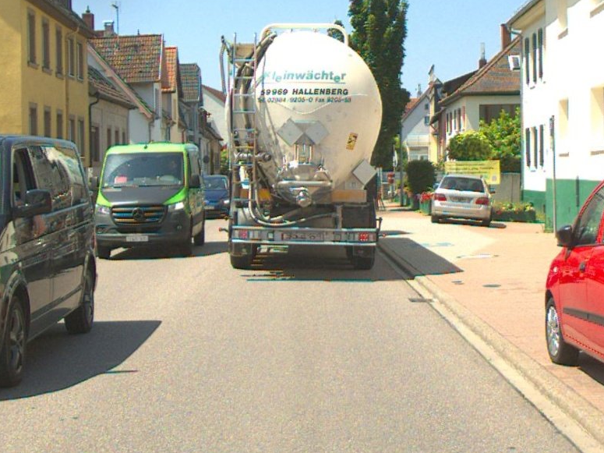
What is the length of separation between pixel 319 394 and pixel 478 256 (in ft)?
47.4

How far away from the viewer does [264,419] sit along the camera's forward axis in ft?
27.2

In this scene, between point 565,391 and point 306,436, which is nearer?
point 306,436

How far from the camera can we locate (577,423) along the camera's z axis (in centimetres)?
811

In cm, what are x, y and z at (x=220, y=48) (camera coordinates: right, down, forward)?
(-123, -257, 1908)

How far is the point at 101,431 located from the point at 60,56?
3716 centimetres

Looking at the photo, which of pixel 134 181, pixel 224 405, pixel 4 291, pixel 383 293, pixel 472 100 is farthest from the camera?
pixel 472 100

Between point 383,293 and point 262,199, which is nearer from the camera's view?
point 383,293

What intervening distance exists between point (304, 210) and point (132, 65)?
5246cm

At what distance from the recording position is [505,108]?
257 ft

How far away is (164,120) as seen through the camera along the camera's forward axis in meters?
73.9

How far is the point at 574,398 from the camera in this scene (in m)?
8.73

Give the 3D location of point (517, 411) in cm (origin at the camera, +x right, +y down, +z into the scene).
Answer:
(144, 117, 844)

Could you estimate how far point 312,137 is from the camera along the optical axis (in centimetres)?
1908

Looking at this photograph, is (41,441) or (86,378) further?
(86,378)

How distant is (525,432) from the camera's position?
788 centimetres

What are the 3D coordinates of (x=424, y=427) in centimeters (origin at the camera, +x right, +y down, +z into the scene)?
(77, 120, 797)

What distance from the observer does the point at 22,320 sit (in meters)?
9.75

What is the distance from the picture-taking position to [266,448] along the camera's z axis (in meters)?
7.35

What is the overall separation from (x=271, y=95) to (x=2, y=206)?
374 inches

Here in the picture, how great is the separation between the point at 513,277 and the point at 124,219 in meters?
9.92

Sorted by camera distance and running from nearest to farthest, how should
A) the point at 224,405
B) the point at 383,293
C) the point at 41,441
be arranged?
the point at 41,441
the point at 224,405
the point at 383,293

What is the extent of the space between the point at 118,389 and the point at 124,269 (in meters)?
13.6
